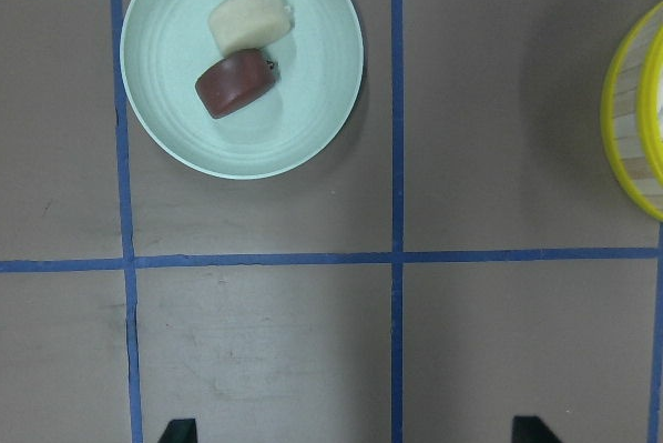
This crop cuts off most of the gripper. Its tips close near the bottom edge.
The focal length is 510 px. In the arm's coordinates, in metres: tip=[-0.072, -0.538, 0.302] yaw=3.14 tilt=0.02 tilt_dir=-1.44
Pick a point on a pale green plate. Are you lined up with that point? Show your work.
Pale green plate: pixel (267, 138)
Going straight down, the gripper lands at: (326, 279)
Gap right in the image ~ -0.050 m
Gap up in the image ~ 0.126 m
Image right, in the arm's axes = (cos(yaw), sin(yaw)) = (cos(3.14), sin(3.14)) = (-1.000, 0.002)
Image up, in the arm's axes = (-sin(yaw), cos(yaw)) = (-0.002, -1.000)
Move = gap right * image right + gap up * image up = -0.050 * (-1.000, 0.002) + 0.126 * (-0.002, -1.000) = (0.050, -0.126) m
Target = tip + move = (-0.072, -0.538) + (0.050, -0.126) = (-0.022, -0.664) m
Length of the move = sqrt(0.050**2 + (-0.126)**2) = 0.136 m
Lined up (within 0.02 m)? 0.136 >= 0.02, so no
